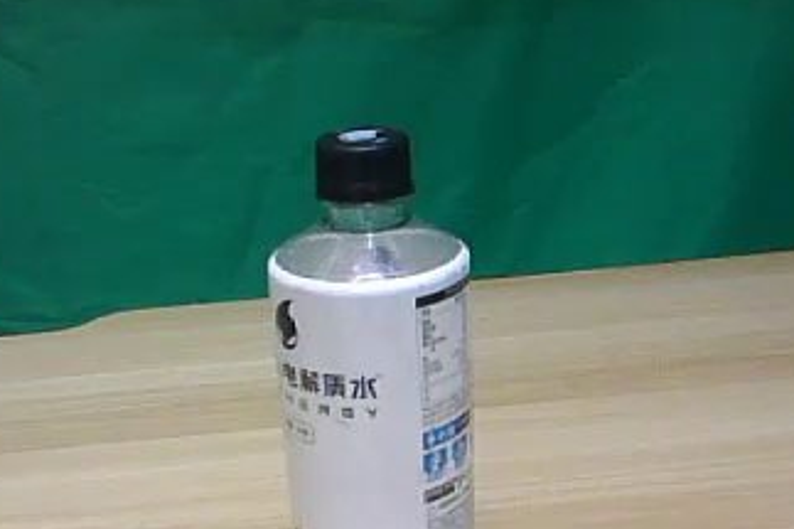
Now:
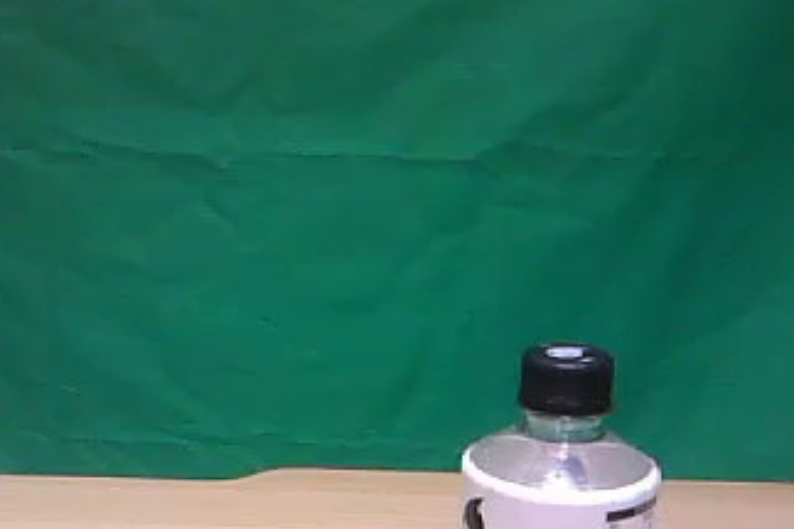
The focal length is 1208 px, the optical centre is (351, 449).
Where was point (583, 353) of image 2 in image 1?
[377, 134]
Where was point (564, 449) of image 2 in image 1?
[369, 238]
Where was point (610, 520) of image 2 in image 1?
[421, 305]
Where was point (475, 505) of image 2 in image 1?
[285, 308]
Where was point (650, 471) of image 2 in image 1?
[458, 252]
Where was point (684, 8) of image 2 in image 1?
out of view
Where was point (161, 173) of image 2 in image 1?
out of view
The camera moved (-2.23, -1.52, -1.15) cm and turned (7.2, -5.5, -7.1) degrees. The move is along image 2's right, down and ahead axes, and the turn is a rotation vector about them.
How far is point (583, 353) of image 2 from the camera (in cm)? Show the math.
In image 1: (377, 134)
Lens distortion: small
Without the rotation = (377, 134) rotated by (-7.2, 5.5, 7.1) degrees = (520, 302)
Disparity in x = 520 - 583 = -63 px
Pixels from centre = 520 - 351 = 169 px
Depth = (focal length * move right - pixels from centre * move ahead) / disparity = (1208 * (-2.23) - 169 * (-1.15)) / (-63) = (-2693.84 - (-194.35)) / (-63) = -2499.49 / (-63) = 39.7 cm
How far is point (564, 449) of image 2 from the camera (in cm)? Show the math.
In image 1: (369, 238)
Lens distortion: small
Without the rotation = (369, 238) rotated by (-7.2, 5.5, 7.1) degrees = (501, 402)
Disparity in x = 501 - 564 = -63 px
Pixels from centre = 501 - 351 = 150 px
Depth = (focal length * move right - pixels from centre * move ahead) / disparity = (1208 * (-2.23) - 150 * (-1.15)) / (-63) = (-2693.84 - (-172.5)) / (-63) = -2521.34 / (-63) = 40.0 cm
